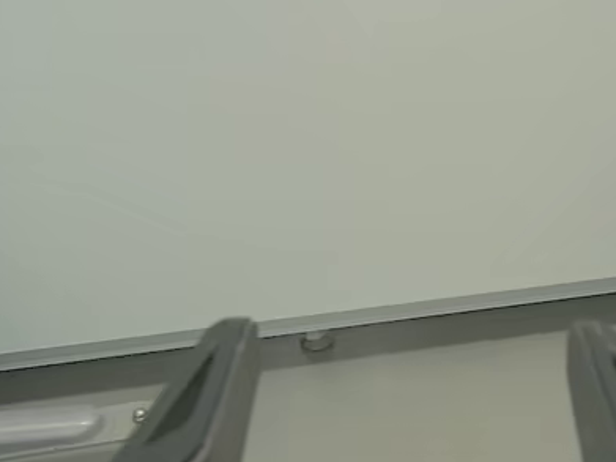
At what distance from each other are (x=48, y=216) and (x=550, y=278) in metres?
0.53

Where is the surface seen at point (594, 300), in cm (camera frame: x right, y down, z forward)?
(36.9, 8.4, 94.0)

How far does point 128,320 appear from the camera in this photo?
32.57 inches

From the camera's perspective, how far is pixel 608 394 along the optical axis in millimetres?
90

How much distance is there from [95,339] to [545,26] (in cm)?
55.2

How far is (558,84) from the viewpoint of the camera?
744 millimetres

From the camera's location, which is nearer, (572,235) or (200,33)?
(200,33)

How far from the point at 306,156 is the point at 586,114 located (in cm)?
28.1

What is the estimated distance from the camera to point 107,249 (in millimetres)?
789

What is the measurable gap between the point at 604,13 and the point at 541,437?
41.7cm

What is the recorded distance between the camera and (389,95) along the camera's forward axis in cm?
74.0

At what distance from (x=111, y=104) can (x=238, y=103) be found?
0.369 feet

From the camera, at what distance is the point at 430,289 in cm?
83.7

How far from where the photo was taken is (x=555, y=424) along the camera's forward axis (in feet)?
2.52

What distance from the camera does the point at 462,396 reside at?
2.714 ft

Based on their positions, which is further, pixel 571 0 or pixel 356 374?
pixel 356 374

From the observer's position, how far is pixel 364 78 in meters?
0.73

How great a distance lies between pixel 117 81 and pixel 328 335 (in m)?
0.39

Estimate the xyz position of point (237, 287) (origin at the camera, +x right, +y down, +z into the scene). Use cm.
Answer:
(-7.0, 6.0, 81.9)

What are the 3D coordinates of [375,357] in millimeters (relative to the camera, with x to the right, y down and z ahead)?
(85, 150, 907)
